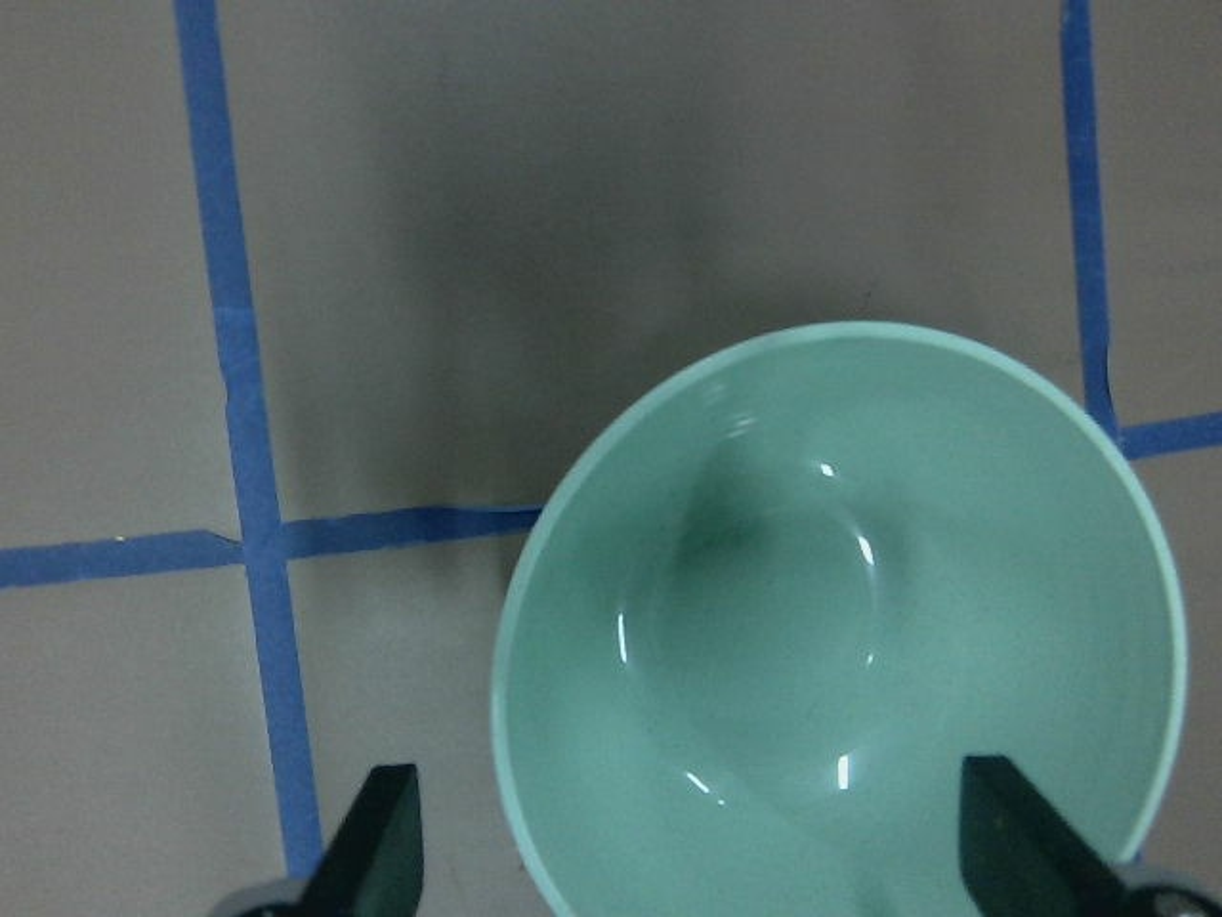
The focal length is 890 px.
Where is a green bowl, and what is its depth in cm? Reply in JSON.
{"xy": [854, 558], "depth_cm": 24.3}
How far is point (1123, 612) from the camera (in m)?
0.194
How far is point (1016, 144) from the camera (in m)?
0.250
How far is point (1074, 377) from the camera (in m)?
0.258
